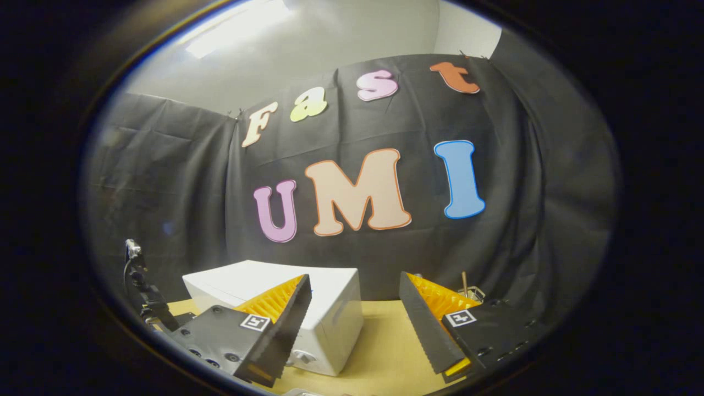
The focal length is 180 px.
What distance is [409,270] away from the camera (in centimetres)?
55.3

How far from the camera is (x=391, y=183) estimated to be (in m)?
0.577

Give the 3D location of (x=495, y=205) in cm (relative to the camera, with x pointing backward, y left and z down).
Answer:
(-46.1, -49.4, 1.1)

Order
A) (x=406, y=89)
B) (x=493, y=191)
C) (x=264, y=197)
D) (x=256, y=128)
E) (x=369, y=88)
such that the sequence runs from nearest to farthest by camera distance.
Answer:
(x=493, y=191), (x=406, y=89), (x=369, y=88), (x=264, y=197), (x=256, y=128)

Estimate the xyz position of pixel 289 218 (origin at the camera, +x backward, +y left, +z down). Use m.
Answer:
(-0.718, 0.273, 0.075)

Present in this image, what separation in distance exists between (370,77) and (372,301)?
3.721 ft

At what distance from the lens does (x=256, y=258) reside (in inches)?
31.48

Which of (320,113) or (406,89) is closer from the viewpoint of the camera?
(406,89)

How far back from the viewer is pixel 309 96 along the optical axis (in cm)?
74.8

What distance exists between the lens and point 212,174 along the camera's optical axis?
0.843 meters

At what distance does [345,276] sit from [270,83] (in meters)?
1.442

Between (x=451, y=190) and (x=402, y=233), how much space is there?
0.770 ft

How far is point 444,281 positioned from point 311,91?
116.6cm

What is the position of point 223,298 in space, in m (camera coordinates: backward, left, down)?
(-0.236, 0.273, 0.228)

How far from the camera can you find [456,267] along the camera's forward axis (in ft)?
1.640

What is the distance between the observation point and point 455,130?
0.514 meters

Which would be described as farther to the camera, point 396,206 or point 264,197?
point 264,197

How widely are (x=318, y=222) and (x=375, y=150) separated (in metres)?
0.373

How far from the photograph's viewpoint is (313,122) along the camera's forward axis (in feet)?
2.348

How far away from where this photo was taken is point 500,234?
0.449 m

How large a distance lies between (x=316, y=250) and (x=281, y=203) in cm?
28.8

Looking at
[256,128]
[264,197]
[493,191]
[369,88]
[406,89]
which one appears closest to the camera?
[493,191]

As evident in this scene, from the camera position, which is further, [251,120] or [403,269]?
[251,120]
